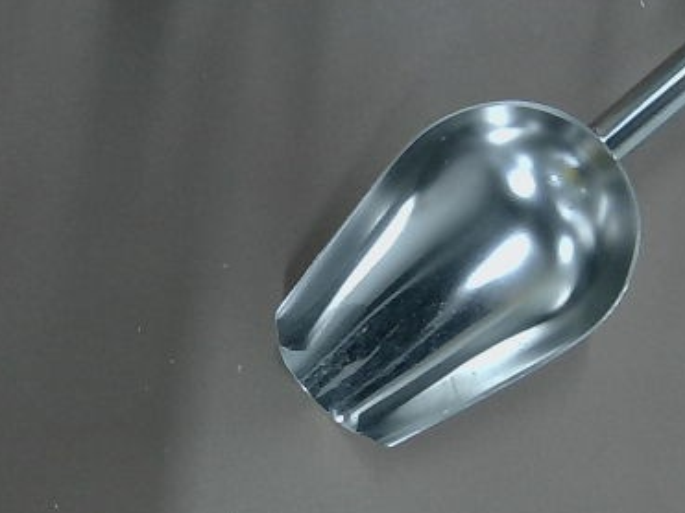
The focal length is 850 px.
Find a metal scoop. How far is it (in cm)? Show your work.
Position in the image: (471, 296)
Endpoints: (485, 104), (636, 254)
Size in the image = √((636 − 485)² + (254 − 104)²) = 213 px
Real size ≈ 7.7 cm
Depth = focal length × real size ÷ size in the image = 850 × 7.7 ÷ 213 = 30.7 cm
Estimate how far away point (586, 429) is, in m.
0.354
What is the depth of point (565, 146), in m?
0.313
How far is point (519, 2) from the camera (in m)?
0.350
